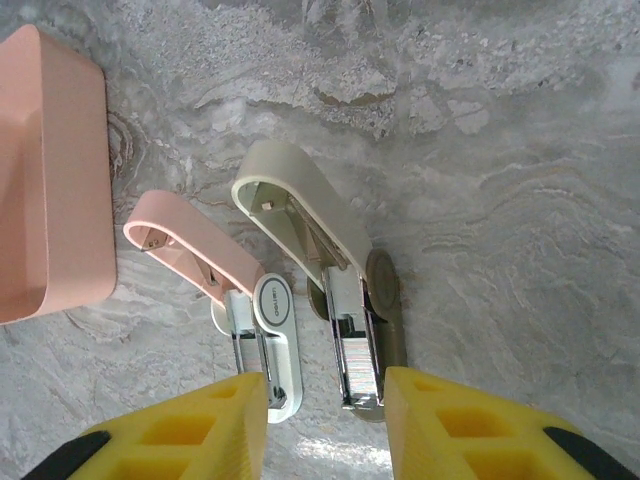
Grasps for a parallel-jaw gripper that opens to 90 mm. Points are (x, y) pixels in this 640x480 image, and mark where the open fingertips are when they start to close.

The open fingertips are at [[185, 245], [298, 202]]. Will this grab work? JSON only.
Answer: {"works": false, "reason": "blocked"}

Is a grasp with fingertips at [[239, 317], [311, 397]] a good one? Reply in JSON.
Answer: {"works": false, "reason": "finger_hits_object"}

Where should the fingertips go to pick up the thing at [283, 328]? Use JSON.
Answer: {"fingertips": [[159, 274], [261, 247]]}

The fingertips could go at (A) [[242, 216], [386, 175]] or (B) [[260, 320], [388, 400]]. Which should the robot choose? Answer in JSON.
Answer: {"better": "A", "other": "off_balance"}

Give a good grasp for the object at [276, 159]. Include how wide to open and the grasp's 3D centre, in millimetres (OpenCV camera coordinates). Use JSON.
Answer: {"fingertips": [[293, 303], [412, 294]], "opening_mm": 50, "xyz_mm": [10, 22, 146]}

